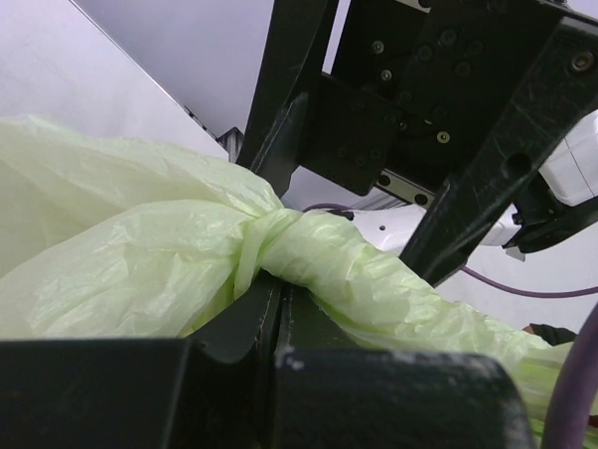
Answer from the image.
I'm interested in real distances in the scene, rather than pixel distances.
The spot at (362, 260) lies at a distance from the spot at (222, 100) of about 58.3 centimetres.
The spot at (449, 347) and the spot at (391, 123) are 9.7 centimetres apart.
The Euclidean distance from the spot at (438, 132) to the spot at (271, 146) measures 6.8 centimetres.
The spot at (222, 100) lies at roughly 63.7 centimetres from the camera.
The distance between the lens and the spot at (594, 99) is 11.3 centimetres.
